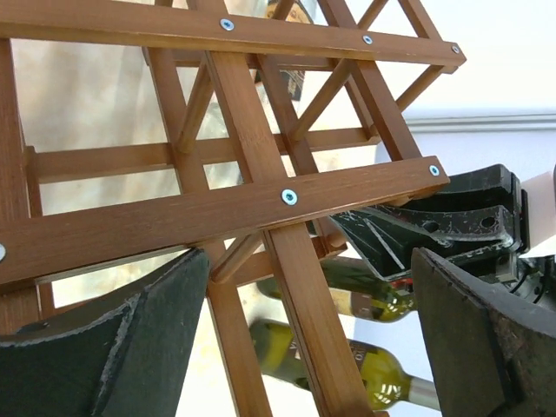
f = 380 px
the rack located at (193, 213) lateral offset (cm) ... left 4.3
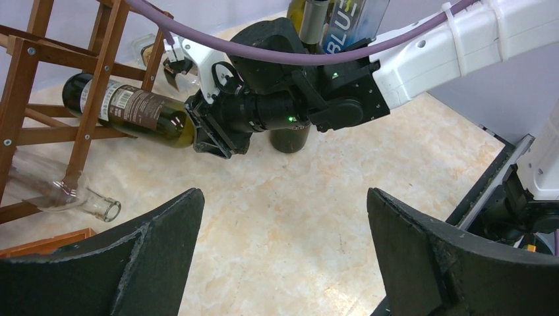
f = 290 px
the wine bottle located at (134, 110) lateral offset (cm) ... left 21.8
